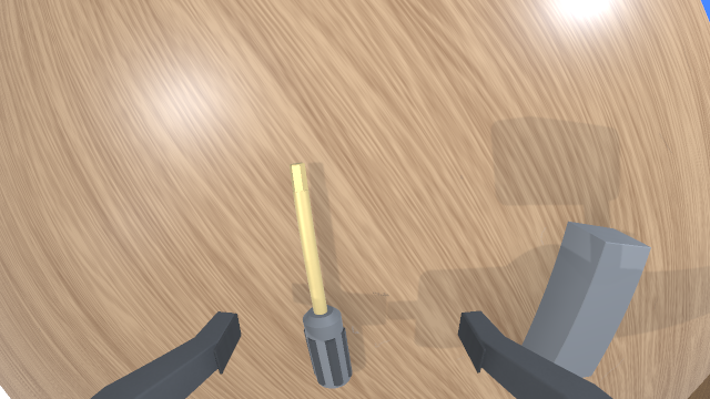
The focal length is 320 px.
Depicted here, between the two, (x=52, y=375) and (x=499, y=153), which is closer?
(x=499, y=153)

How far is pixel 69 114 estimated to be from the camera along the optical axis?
4.60 inches

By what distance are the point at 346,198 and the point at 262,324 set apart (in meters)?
0.075

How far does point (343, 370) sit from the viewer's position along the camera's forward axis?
0.427 ft

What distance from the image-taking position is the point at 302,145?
0.122m

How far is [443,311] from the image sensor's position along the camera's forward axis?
0.139 meters

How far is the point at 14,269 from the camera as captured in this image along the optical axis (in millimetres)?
142

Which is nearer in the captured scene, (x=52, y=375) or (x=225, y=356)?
(x=225, y=356)

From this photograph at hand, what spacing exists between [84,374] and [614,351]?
402 mm

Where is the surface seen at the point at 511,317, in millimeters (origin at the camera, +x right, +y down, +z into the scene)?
(80, 60, 140)

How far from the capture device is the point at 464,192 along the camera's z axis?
0.411 ft

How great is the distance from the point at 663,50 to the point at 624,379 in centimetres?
24.0

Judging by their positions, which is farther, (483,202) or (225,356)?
(483,202)

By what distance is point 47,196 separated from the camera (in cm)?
12.8

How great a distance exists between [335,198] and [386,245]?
29 millimetres

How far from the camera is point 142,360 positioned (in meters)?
0.152

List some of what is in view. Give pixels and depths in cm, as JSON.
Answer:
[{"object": "screwdriver", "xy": [322, 315], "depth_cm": 12.5}, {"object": "block", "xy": [586, 296], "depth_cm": 10.5}]

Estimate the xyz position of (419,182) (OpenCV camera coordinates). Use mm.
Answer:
(26, -7, 125)
